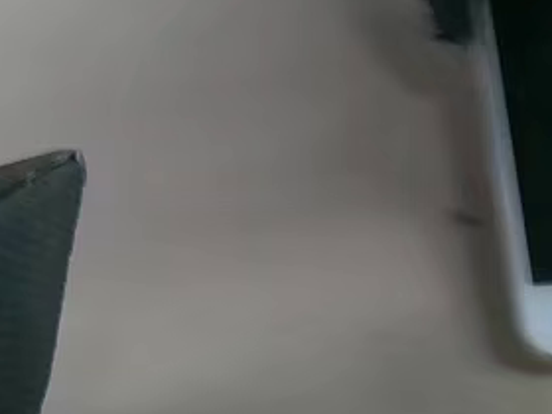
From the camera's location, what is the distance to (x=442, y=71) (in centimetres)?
21.6

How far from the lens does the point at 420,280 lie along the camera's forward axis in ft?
0.626

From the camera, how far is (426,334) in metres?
0.184

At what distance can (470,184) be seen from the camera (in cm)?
20.1

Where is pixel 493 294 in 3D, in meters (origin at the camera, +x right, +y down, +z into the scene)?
(0.052, 0.021, 0.186)

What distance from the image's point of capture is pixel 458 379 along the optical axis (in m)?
0.178

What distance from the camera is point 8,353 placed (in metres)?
0.077

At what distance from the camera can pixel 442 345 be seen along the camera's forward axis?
18.2cm

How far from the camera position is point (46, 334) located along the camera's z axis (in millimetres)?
89

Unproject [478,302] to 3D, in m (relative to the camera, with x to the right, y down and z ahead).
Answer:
(0.048, 0.022, 0.186)

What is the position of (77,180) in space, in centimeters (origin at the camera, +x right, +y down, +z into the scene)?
(-2.5, -0.3, 10.0)

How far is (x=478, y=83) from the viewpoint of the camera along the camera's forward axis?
0.212 meters
